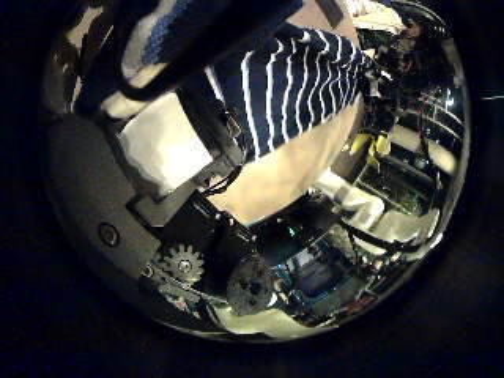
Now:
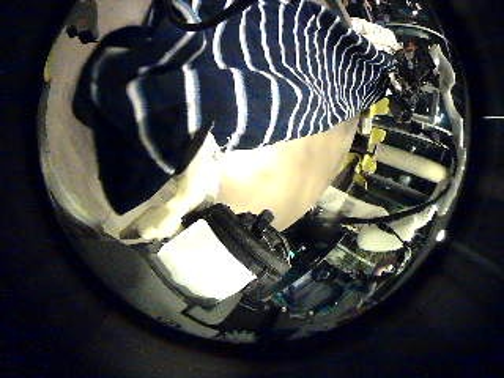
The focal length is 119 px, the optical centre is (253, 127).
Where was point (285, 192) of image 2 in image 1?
[273, 180]
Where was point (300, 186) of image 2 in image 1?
[286, 175]
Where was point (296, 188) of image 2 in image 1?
[283, 176]
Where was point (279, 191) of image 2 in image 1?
[266, 179]
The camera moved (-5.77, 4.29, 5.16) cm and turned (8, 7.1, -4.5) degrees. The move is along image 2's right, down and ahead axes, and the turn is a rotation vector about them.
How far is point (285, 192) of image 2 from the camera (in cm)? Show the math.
Match in image 1: (273, 180)
Lens distortion: too large to triangulate
Depth by eye: about 20.1 cm
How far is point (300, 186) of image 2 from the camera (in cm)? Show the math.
Match in image 1: (286, 175)
Lens distortion: too large to triangulate
Depth by eye: about 22.2 cm
